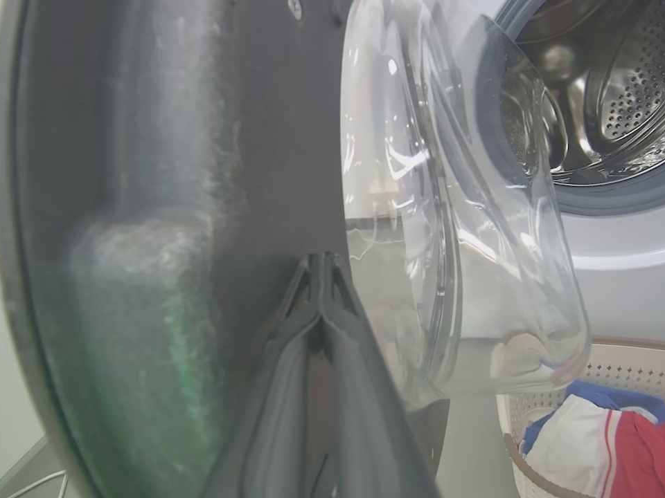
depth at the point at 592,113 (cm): 69.6
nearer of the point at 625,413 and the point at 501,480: point at 625,413
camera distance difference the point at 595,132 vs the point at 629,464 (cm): 31.6
